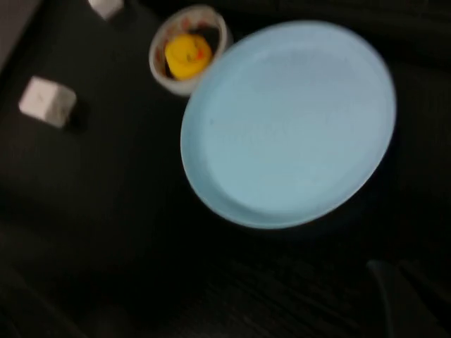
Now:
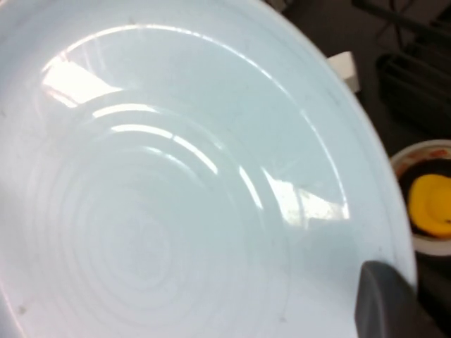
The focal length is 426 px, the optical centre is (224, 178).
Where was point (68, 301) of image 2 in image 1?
out of view
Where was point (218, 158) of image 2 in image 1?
out of view
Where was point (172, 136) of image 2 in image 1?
out of view
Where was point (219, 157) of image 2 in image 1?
out of view
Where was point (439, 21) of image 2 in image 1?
out of view
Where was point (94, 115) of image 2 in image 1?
out of view
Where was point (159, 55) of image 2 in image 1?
out of view
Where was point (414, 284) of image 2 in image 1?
on the gripper
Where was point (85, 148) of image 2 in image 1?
out of view
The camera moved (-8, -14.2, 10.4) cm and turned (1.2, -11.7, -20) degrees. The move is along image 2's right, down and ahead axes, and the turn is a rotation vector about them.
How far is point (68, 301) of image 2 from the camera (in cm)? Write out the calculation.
Match in image 1: out of view, so can't triangulate
Depth ~ 17.5 cm
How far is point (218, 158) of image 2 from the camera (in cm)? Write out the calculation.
Match in image 1: out of view, so can't triangulate
Depth ~ 15.0 cm
